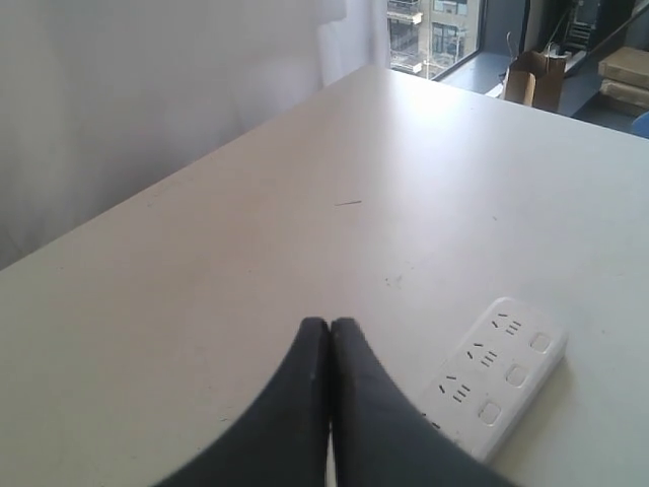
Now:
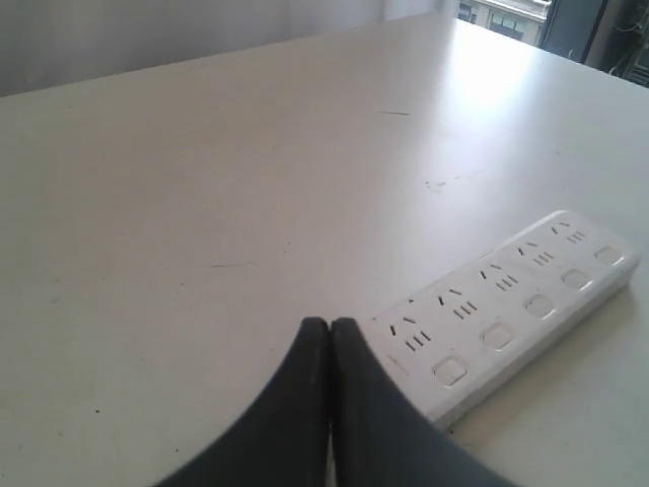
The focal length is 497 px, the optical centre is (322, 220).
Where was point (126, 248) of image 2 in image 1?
[146, 418]
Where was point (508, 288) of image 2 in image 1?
[463, 399]
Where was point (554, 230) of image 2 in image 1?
[494, 324]
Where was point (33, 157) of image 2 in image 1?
[46, 336]
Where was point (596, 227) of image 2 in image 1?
[529, 312]
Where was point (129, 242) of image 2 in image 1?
[147, 412]
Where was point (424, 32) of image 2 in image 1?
[363, 94]
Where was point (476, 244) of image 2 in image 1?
[436, 341]
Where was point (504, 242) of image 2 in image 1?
[455, 348]
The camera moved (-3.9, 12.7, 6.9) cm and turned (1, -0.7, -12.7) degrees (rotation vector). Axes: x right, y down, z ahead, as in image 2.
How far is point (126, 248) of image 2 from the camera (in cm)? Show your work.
In image 1: (146, 418)
Lens distortion: small
Without the rotation = (146, 418) rotated by (-1, 0.7, 12.7) degrees = (111, 384)
Disparity in y = 384 - 248 = 136 px
Pixels from centre = 384 - 220 = 164 px
Depth = (focal length * move down - pixels from centre * move ahead) / disparity = (497 * 12.7 - 164 * 6.9) / 136 = (6311.9 - 1131.6) / 136 = 5180.3 / 136 = 38.1 cm
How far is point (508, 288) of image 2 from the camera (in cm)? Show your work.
In image 1: (463, 399)
Lens distortion: small
Without the rotation = (463, 399) rotated by (-1, 0.7, 12.7) degrees = (426, 437)
Disparity in y = 437 - 288 = 149 px
Pixels from centre = 437 - 220 = 217 px
Depth = (focal length * move down - pixels from centre * move ahead) / disparity = (497 * 12.7 - 217 * 6.9) / 149 = (6311.9 - 1497.3) / 149 = 4814.6 / 149 = 32.3 cm
